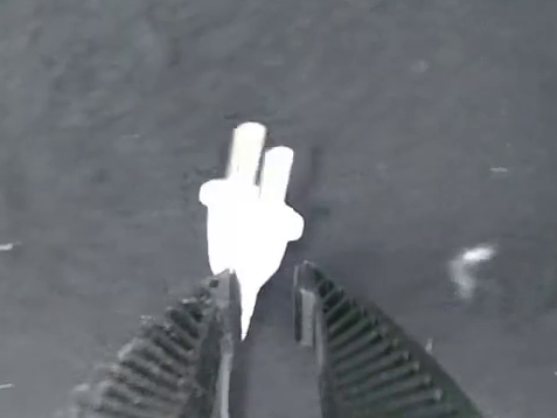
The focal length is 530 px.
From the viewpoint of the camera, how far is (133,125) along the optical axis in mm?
119

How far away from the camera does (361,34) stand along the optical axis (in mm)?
112

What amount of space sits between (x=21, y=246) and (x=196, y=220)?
43 millimetres

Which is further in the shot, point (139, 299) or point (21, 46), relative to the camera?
point (139, 299)

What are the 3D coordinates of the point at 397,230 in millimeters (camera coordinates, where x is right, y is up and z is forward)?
(29, -5, 130)

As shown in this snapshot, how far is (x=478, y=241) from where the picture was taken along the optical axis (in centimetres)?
13.2

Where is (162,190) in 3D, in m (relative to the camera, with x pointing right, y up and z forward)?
(-0.027, 0.004, 0.125)

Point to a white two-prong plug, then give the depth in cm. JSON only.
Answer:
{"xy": [251, 211], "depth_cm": 12.2}

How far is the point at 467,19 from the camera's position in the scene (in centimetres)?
11.1

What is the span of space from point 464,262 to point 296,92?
0.200 ft

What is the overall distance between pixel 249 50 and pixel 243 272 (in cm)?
5.1

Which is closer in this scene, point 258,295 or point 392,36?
point 392,36

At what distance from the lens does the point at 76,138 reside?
120 millimetres

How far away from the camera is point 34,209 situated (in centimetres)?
12.7

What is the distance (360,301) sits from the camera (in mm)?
112

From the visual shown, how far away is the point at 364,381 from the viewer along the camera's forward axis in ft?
0.299

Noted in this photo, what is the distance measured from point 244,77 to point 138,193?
0.037m
